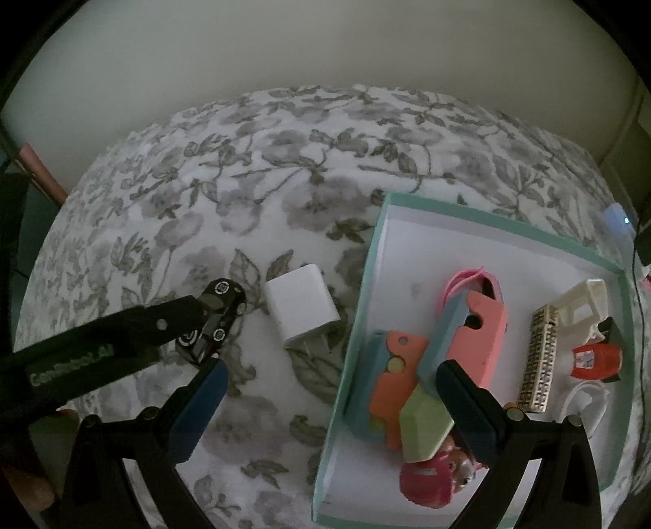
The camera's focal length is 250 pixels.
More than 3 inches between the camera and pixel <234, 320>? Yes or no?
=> yes
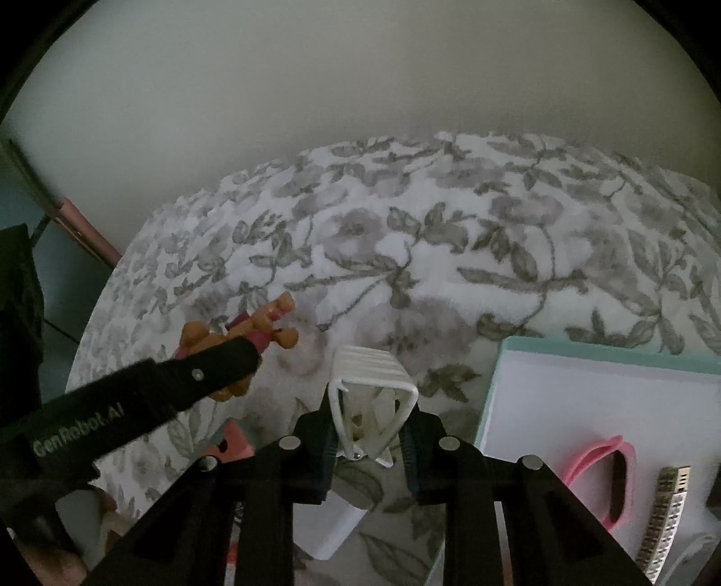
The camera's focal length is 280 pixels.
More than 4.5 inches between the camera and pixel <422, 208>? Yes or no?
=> yes
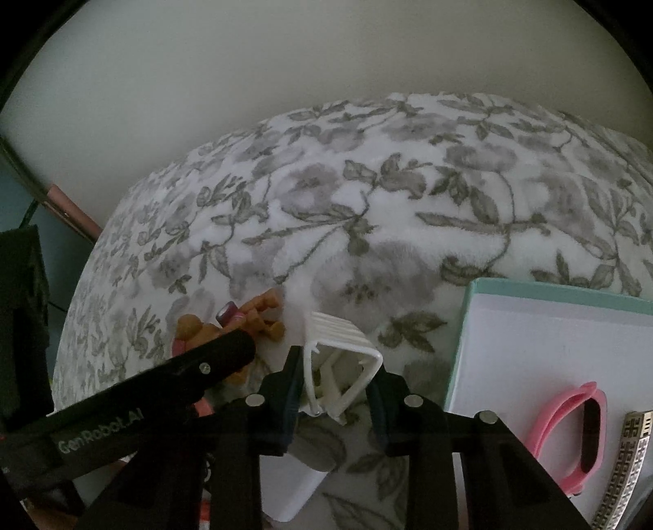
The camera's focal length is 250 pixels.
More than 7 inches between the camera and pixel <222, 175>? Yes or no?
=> yes
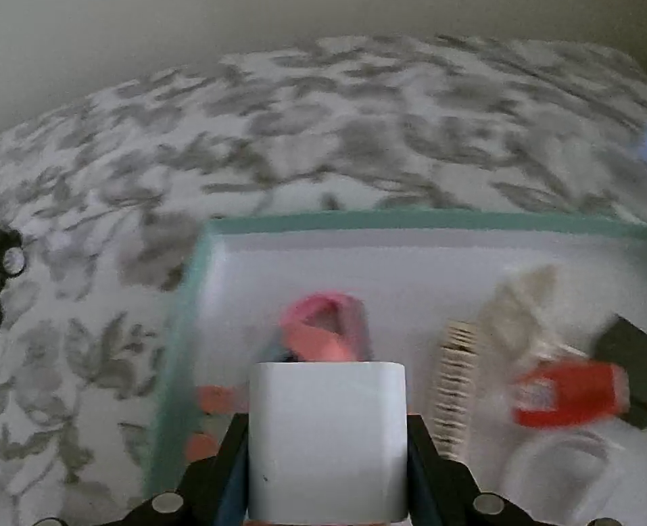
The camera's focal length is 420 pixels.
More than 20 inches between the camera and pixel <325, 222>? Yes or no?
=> no
